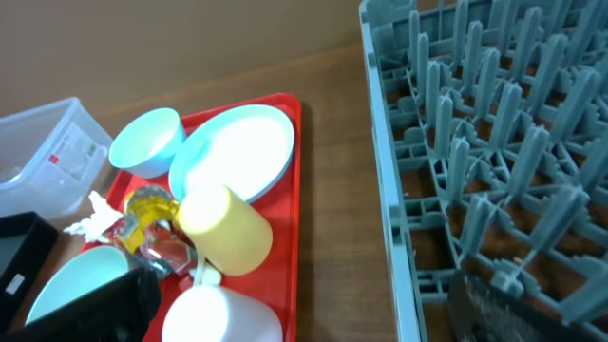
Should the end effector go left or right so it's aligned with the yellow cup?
left
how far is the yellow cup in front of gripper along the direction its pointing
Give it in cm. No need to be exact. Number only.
16
